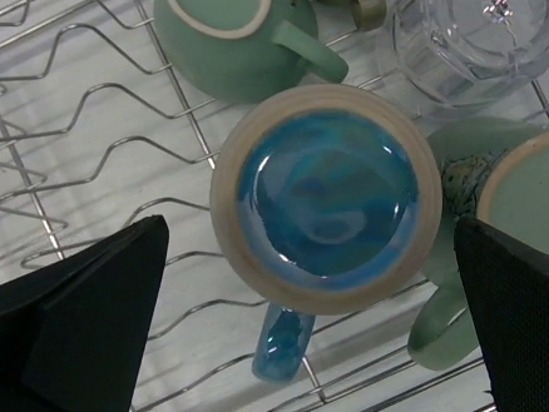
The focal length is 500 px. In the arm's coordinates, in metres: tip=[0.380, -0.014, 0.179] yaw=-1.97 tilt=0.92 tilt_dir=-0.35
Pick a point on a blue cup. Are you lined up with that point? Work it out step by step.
Blue cup: at (325, 188)
Going straight down, the gripper lands at: (312, 211)
Gap right in the image ~ 0.005 m
Gap up in the image ~ 0.009 m
Image right, in the arm's axes = (cos(yaw), sin(yaw)) = (cos(-1.97), sin(-1.97)) = (-0.389, -0.921)
Image up, in the arm's axes = (-sin(yaw), cos(yaw)) = (0.921, -0.389)
Move = gap right * image right + gap up * image up = 0.005 * (-0.389, -0.921) + 0.009 * (0.921, -0.389) = (0.006, -0.008) m
New position = tip + move = (0.380, -0.014) + (0.006, -0.008) = (0.386, -0.022) m
Distance to move = sqrt(0.006**2 + (-0.008)**2) = 0.010 m
Lined up (within 0.02 m)? 0.010 < 0.02, so yes
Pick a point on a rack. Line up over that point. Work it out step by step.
Rack: at (53, 125)
Going straight down, the gripper lands at: (312, 211)
Gap right in the image ~ -0.177 m
Gap up in the image ~ 0.046 m
Image right, in the arm's axes = (cos(yaw), sin(yaw)) = (cos(-1.97), sin(-1.97)) = (-0.389, -0.921)
Image up, in the arm's axes = (-sin(yaw), cos(yaw)) = (0.921, -0.389)
Move = gap right * image right + gap up * image up = -0.177 * (-0.389, -0.921) + 0.046 * (0.921, -0.389) = (0.111, 0.145) m
New position = tip + move = (0.380, -0.014) + (0.111, 0.145) = (0.491, 0.131) m
Distance to move = sqrt(0.111**2 + 0.145**2) = 0.183 m
Lined up before moving (within 0.02 m)? 0.183 >= 0.02, so no
